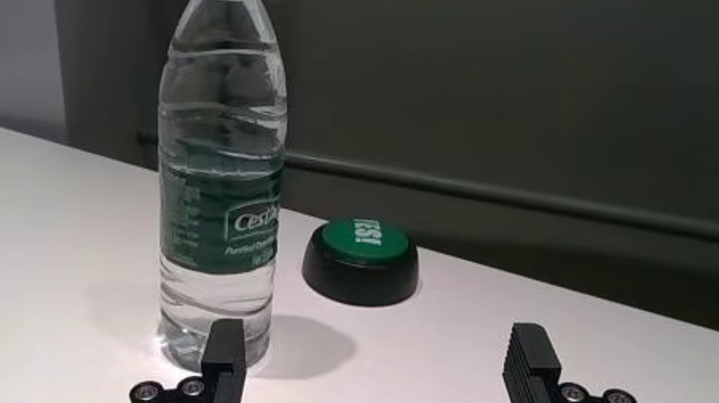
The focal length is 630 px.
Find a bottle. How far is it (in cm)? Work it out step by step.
Pixel: (223, 75)
Endpoints: (160, 148), (282, 148)
Apparent span = 282 - 160 = 122 px
Real span ≈ 5.8 cm
Depth = focal length · real span / apparent span = 630 · 5.8 / 122 = 30.0 cm
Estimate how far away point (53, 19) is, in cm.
60.8
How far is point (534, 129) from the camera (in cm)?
89.0
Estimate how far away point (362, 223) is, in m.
0.458
